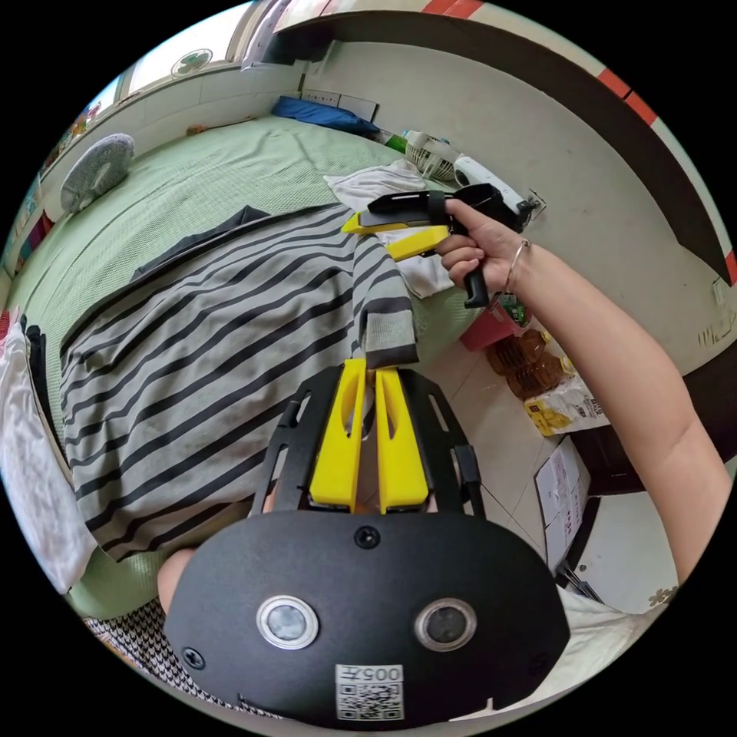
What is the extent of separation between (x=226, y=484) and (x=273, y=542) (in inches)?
8.21

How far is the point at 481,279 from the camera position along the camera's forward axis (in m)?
0.20

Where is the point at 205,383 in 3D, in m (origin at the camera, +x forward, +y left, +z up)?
(0.204, 0.190, -0.010)

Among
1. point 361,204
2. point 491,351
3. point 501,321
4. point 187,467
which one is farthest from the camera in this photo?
point 491,351

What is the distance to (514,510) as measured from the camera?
32.98 inches

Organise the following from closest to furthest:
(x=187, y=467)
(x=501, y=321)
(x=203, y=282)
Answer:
(x=187, y=467) < (x=203, y=282) < (x=501, y=321)

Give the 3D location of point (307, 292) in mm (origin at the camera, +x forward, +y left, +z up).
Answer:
(268, 86, 108)

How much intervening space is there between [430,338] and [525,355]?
76.8 cm

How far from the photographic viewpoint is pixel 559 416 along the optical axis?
843 mm

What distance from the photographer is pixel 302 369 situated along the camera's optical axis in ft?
0.80

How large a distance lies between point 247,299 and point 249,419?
150 mm

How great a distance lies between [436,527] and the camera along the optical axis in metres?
0.05

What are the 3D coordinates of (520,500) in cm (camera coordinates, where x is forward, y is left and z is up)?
(86.1, -77.9, -65.9)

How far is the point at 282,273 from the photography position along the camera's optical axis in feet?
0.86

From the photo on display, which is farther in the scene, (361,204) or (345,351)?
(361,204)

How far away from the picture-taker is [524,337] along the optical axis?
2.639ft

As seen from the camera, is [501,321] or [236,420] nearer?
[236,420]

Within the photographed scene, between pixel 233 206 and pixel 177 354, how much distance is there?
298 millimetres

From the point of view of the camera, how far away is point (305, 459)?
71 mm

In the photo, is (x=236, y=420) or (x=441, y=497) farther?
(x=236, y=420)

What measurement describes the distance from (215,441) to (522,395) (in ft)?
4.13

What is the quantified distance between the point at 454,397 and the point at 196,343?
35.75 inches

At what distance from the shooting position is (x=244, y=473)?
0.20 m
